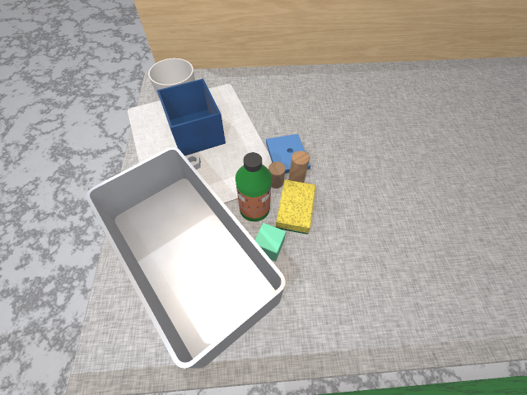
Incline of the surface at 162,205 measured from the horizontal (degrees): 0°
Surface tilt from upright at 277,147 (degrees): 90°
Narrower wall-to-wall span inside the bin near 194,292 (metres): 0.164 m
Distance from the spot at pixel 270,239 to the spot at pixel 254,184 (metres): 0.104 m
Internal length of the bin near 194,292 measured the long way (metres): 0.321 m
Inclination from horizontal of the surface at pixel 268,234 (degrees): 0°
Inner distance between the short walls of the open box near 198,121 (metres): 0.120 m
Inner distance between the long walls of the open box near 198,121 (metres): 0.100 m
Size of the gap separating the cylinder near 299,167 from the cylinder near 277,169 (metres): 0.011 m
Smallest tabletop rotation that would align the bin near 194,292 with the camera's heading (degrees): 39°
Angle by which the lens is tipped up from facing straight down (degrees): 32°
